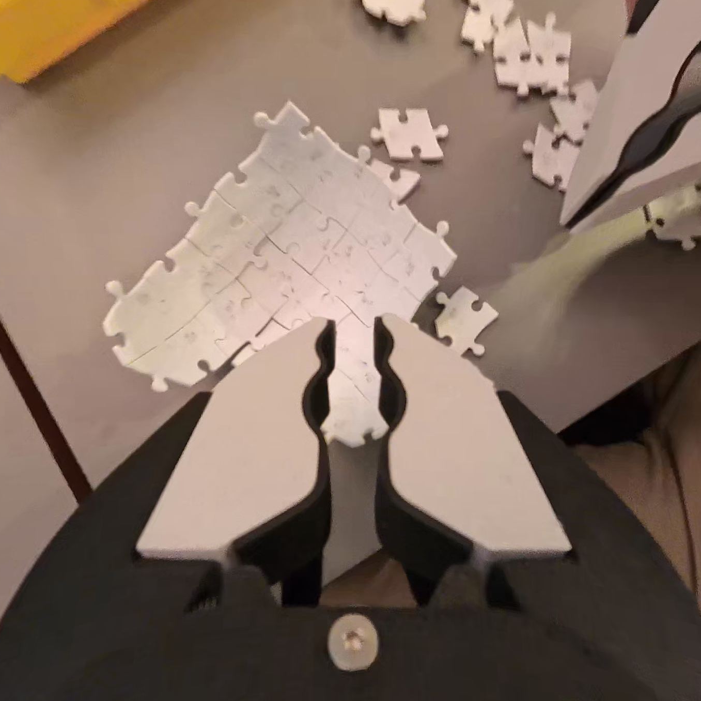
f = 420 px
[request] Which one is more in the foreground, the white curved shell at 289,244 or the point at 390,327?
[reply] the point at 390,327
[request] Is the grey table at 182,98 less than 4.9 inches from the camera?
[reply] no
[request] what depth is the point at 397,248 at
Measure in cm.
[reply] approximately 18 centimetres
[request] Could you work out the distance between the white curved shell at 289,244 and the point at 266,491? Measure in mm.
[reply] approximately 143 millimetres
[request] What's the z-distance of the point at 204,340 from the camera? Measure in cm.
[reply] approximately 18 centimetres
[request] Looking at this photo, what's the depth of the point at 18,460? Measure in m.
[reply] approximately 0.20 metres
